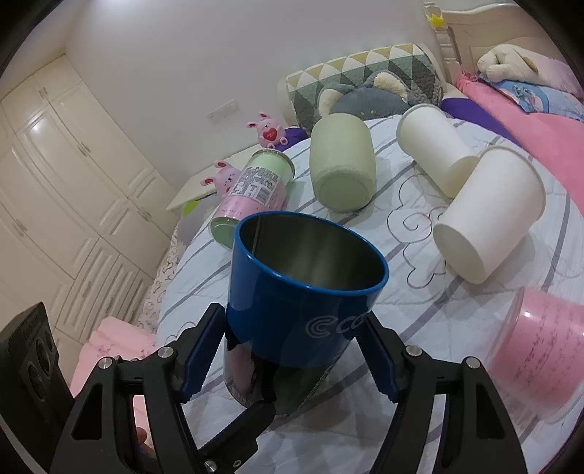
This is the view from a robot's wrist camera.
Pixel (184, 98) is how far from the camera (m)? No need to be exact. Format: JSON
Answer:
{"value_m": 1.07}
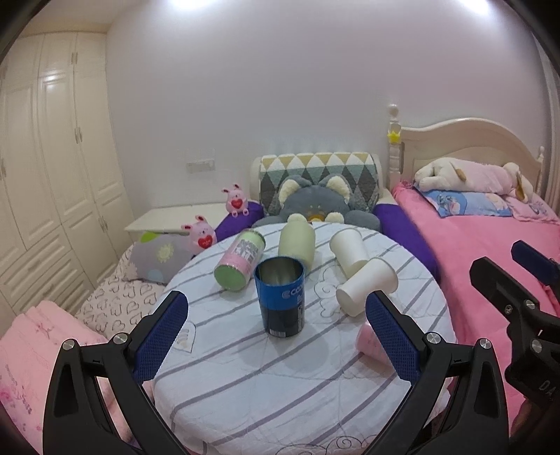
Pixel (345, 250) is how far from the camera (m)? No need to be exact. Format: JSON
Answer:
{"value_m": 0.38}
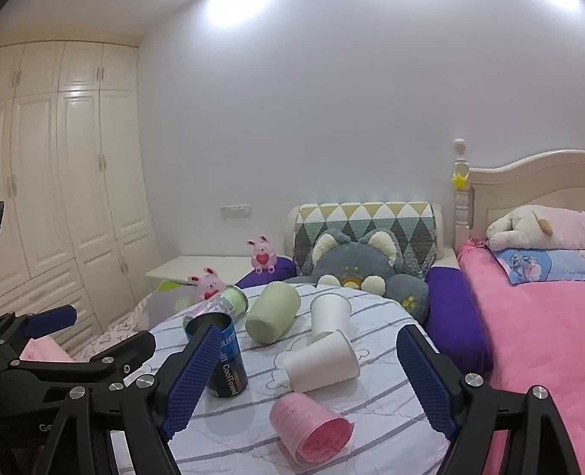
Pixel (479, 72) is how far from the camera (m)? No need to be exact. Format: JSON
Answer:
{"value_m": 0.81}
